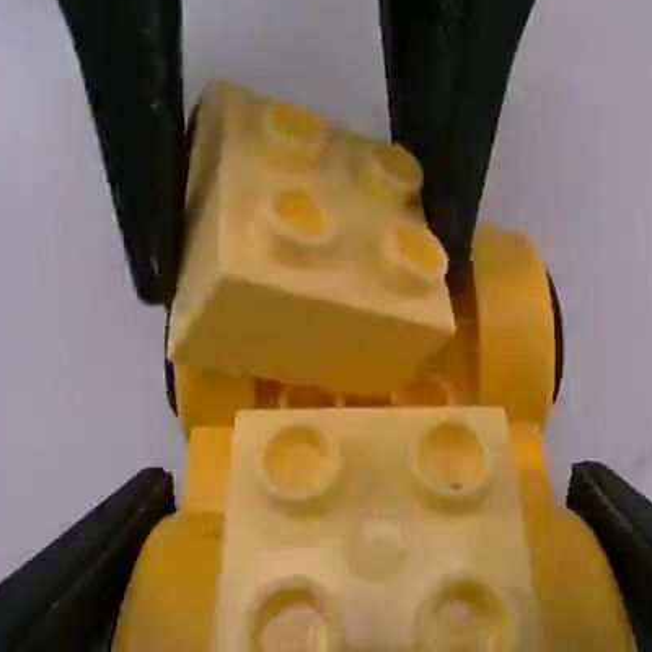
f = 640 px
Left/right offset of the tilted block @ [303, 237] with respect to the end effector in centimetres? Left by 0.9 centimeters
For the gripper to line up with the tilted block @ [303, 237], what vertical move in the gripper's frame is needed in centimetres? Up by 4.2 centimeters
